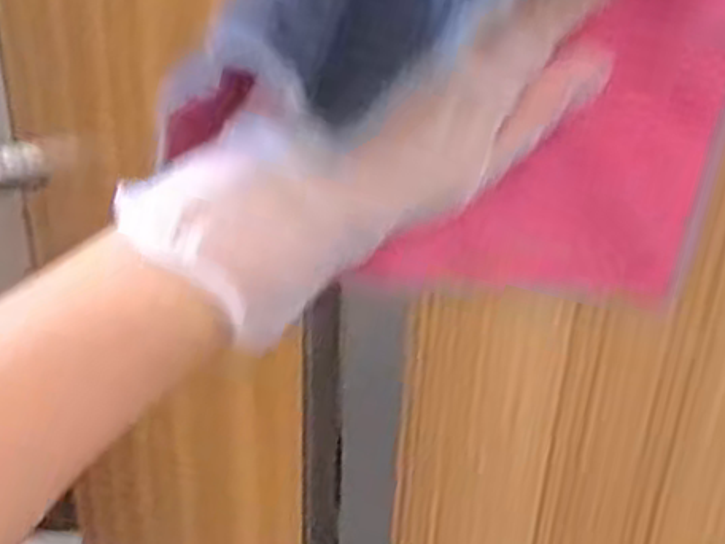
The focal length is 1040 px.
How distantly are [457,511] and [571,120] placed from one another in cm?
19.6

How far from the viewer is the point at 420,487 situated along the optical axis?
453 mm

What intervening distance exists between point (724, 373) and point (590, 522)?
9.8cm

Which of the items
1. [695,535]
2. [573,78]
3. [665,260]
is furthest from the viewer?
[695,535]

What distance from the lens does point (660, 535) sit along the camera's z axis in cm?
48.1

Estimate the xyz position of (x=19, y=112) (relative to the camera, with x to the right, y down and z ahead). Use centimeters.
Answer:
(-26.2, -12.3, 83.9)

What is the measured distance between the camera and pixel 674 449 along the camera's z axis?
45.0 cm

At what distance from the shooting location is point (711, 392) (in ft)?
1.424

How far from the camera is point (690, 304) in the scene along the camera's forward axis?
0.409 meters

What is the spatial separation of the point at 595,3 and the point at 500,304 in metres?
0.127

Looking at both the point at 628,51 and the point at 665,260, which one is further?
the point at 665,260

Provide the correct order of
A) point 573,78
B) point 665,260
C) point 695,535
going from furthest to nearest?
point 695,535 > point 665,260 > point 573,78

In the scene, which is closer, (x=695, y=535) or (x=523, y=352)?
(x=523, y=352)

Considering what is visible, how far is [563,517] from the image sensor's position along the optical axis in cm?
46.9

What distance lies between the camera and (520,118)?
34.0cm

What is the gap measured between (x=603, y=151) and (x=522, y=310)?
2.95 inches

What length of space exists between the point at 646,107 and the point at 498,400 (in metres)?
0.141

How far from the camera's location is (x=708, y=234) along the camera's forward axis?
0.390 meters

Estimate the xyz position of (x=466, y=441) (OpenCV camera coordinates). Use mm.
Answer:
(45, 73, 442)

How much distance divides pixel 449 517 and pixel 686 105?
216 millimetres

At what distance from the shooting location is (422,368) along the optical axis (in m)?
0.418

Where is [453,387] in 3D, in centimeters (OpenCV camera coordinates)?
(3.8, 4.8, 42.4)

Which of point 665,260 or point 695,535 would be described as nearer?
point 665,260
